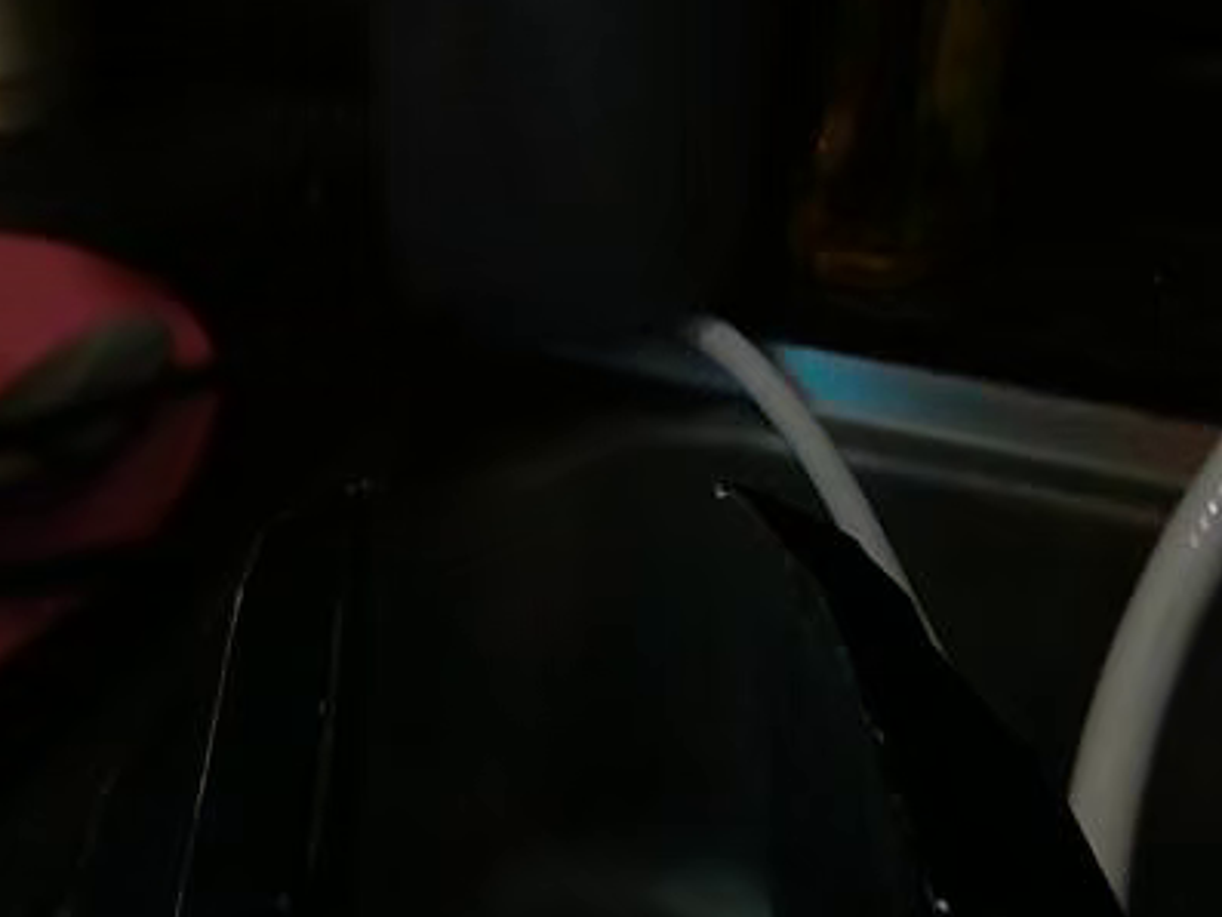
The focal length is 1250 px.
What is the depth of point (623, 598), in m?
0.359
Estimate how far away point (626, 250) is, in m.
0.329
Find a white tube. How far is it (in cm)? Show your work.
Position in the image: (771, 395)
Opposite edges: (706, 319), (894, 551)
Apparent span = √((894 − 706)² + (551 − 319)²) = 299 px
True span ≈ 7.9 cm
Distance = focal length × true span ÷ apparent span = 1250 × 7.9 ÷ 299 = 33.0 cm
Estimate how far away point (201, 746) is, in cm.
7.5
